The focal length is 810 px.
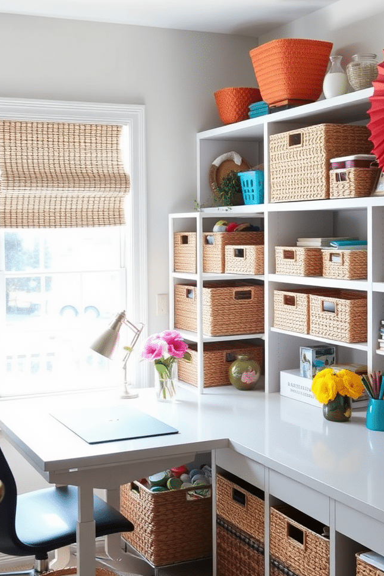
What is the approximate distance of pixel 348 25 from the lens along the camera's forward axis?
352 cm

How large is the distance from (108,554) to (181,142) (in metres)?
2.02

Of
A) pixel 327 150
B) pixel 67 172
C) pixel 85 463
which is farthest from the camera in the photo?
pixel 67 172

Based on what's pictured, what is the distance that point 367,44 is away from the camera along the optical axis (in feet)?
11.2

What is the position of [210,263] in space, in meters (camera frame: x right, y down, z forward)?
(0.09, -0.12, 3.83)

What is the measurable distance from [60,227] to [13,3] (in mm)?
1030

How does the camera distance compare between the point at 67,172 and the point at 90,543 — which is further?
the point at 67,172

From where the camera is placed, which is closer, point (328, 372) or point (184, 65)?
point (328, 372)

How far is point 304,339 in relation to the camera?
12.3ft

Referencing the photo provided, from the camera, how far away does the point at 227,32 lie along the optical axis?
4.13m

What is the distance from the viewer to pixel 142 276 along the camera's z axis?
406 centimetres

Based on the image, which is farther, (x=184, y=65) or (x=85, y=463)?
(x=184, y=65)

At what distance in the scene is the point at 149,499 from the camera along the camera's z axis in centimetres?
341

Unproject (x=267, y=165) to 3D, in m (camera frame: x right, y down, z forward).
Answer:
(0.34, -0.54, 3.58)

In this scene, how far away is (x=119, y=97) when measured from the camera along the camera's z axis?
3960 mm

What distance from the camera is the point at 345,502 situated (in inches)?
91.6

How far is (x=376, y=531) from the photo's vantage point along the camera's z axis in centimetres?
225

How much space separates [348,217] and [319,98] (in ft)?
1.85

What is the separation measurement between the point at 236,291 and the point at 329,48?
3.76 ft

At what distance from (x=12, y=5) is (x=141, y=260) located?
4.36ft

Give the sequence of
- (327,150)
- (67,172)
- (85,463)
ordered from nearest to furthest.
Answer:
(85,463) → (327,150) → (67,172)

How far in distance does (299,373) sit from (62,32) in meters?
1.94

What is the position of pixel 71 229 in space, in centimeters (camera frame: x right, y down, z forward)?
(-59, -29, 396)
